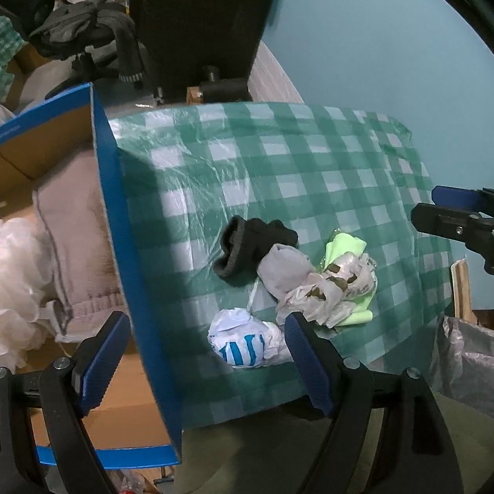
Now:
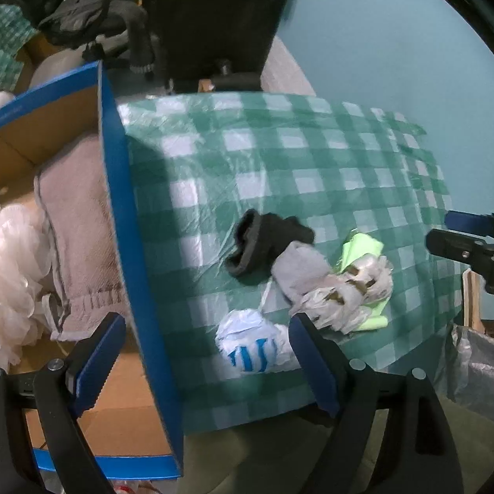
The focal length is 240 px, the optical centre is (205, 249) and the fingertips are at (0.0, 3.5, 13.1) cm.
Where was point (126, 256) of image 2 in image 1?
[123, 263]
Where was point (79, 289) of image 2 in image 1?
[80, 295]
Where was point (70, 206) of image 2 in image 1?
[68, 217]
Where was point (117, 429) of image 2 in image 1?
[119, 425]
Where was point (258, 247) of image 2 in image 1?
[243, 251]
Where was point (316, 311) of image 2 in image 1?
[300, 307]
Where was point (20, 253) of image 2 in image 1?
[24, 262]
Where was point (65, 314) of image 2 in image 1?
[67, 318]
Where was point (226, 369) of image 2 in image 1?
[220, 365]
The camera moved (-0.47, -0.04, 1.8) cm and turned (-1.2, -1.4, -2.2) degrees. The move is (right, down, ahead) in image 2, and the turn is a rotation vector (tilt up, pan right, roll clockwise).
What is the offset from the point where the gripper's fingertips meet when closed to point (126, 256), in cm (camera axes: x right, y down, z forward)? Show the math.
Same point in image 1: (123, 263)
Lens distortion: small
With the camera's turn undone = (123, 263) rotated by (1.2, 1.4, 2.2) degrees = (129, 255)
Disparity in x = 129 - 126 = 3 px, too small to triangulate
Depth by eye ≈ 13.6 cm
Right of the camera ≈ -4.7 cm
Down from the camera ≈ 0.4 cm
From the fingertips = (right, down, depth) - fingertips = (-4.7, 0.4, 13.6) - (0.0, 3.5, 13.1) = (-4.7, -3.1, 0.5) cm
Between the fingers? no
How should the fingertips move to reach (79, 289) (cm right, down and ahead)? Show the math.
Same point in image 1: (80, 295)
Lens distortion: too large to triangulate
Depth by eye ≈ 16.3 cm
Right of the camera ≈ -9.6 cm
Down from the camera ≈ 3.0 cm
From the fingertips = (right, down, depth) - fingertips = (-9.6, 3.0, 16.3) - (0.0, 3.5, 13.1) = (-9.6, -0.5, 3.2) cm
Between the fingers? no
